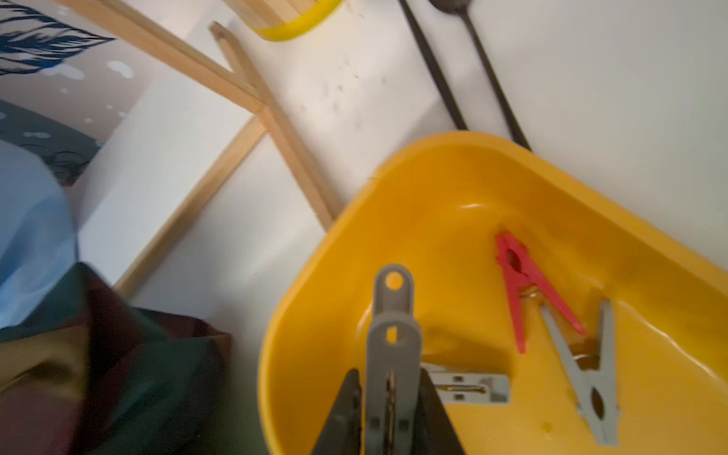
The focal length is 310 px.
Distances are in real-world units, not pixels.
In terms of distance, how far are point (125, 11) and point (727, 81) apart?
12.15 inches

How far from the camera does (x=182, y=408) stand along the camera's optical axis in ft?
0.638

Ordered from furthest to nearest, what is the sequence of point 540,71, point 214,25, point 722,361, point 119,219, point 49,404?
1. point 119,219
2. point 214,25
3. point 540,71
4. point 49,404
5. point 722,361

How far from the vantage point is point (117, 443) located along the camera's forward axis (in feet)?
0.546

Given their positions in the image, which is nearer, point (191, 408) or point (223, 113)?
point (191, 408)

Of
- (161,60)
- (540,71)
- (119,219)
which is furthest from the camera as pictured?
(119,219)

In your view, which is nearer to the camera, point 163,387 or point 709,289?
point 709,289

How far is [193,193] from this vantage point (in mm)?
307

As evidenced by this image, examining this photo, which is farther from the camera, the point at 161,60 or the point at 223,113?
the point at 223,113

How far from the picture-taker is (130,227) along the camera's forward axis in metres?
0.377

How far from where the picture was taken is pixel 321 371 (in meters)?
0.183

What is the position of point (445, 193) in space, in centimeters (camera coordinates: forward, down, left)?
(16.9, -1.8, -4.6)

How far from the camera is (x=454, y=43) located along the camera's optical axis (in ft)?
0.667

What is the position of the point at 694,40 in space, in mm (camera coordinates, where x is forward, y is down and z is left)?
(140, -87, -165)

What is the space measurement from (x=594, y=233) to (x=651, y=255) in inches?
0.80

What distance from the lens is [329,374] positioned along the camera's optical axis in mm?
186

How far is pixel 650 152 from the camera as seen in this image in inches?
5.50

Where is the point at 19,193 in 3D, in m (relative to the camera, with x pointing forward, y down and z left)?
(0.355, -0.035, 0.366)

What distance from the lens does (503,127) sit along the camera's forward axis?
0.179m

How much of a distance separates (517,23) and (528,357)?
185 millimetres

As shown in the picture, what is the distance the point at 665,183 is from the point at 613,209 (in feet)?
0.229

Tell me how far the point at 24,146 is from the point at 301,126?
0.455m

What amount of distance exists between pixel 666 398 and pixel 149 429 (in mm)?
246
